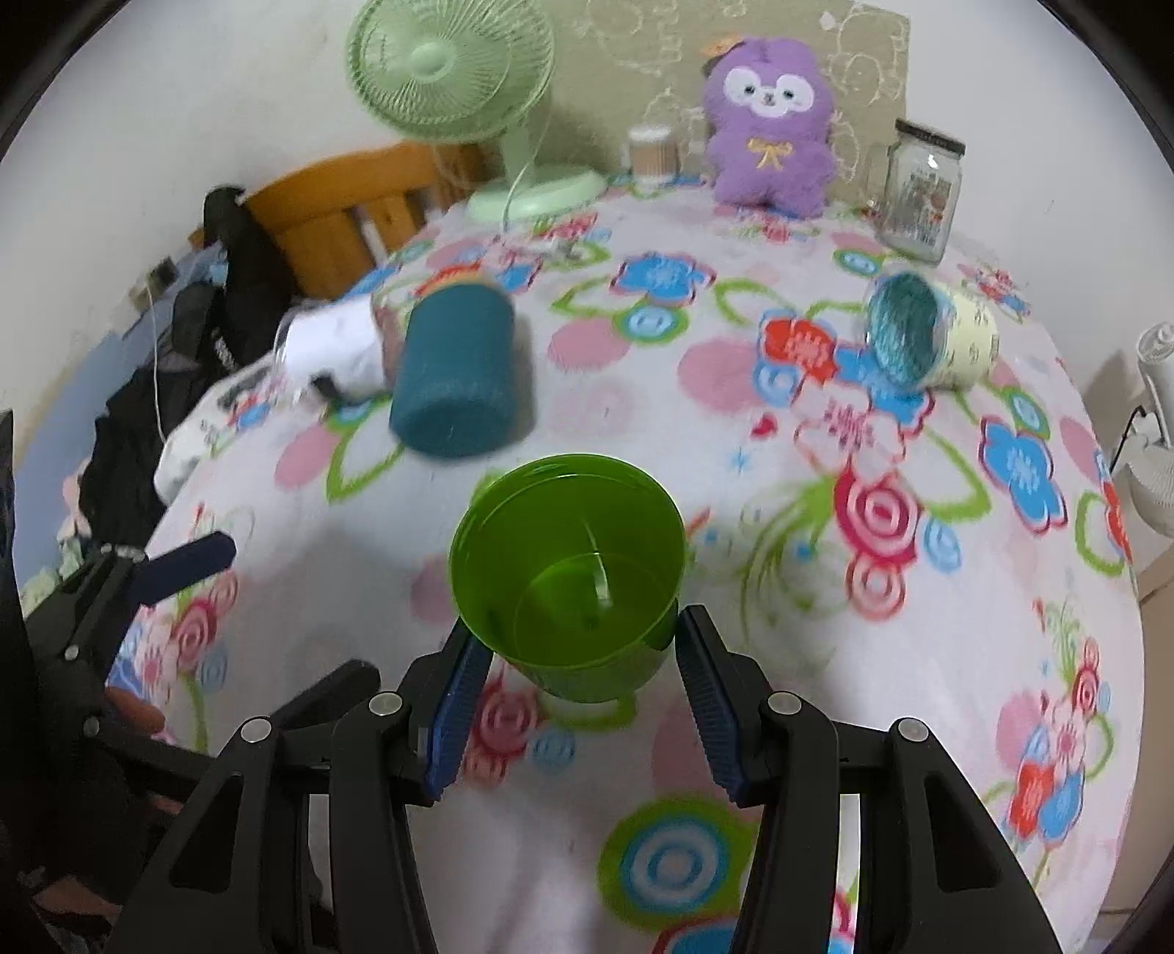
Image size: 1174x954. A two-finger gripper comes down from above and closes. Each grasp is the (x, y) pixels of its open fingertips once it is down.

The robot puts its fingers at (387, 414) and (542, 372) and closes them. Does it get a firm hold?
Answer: Yes

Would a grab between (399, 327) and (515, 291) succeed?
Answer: No

